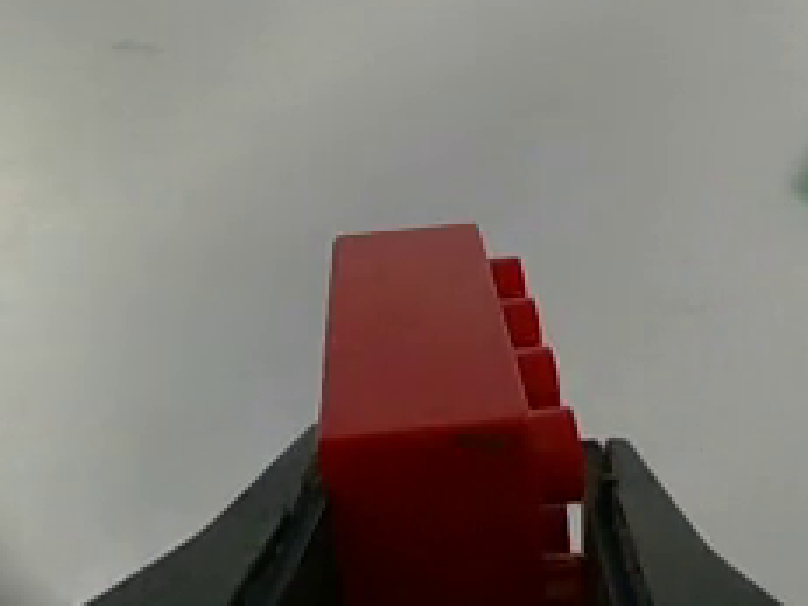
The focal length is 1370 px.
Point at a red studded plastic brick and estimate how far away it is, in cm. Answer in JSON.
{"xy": [449, 478], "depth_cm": 12.5}
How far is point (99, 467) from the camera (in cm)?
36.7
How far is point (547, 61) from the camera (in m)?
0.40
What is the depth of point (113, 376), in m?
0.37
